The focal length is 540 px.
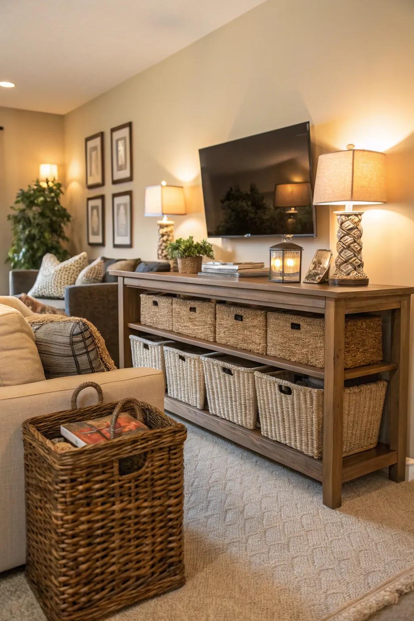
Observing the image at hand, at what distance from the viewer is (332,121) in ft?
9.21

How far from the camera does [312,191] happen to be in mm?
2883

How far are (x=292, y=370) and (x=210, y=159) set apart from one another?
1.83m

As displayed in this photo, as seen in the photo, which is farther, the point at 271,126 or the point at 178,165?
the point at 178,165

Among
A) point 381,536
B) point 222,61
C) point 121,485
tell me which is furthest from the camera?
point 222,61

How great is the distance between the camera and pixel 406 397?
2.38 metres

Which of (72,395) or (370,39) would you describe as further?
(370,39)

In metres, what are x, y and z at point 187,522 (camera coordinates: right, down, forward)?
(-0.07, 0.79, 2.02)

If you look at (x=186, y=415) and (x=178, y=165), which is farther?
(x=178, y=165)

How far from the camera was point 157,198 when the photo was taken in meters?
3.98

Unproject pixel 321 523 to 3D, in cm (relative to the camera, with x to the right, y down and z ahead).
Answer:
(43, 79, 202)

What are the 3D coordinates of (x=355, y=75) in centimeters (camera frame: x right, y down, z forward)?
(73, -115, 267)

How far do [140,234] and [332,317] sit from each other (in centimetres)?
303

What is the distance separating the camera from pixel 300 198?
296cm

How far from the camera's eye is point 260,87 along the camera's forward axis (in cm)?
330

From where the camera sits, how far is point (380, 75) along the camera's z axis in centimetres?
253

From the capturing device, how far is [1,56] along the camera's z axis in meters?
4.28

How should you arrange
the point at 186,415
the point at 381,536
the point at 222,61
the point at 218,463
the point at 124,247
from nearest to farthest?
1. the point at 381,536
2. the point at 218,463
3. the point at 186,415
4. the point at 222,61
5. the point at 124,247

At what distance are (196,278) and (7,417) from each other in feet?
4.64

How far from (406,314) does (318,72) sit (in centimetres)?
143

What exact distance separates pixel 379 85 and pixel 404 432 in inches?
63.0

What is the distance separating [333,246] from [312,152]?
52 cm

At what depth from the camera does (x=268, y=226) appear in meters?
3.21
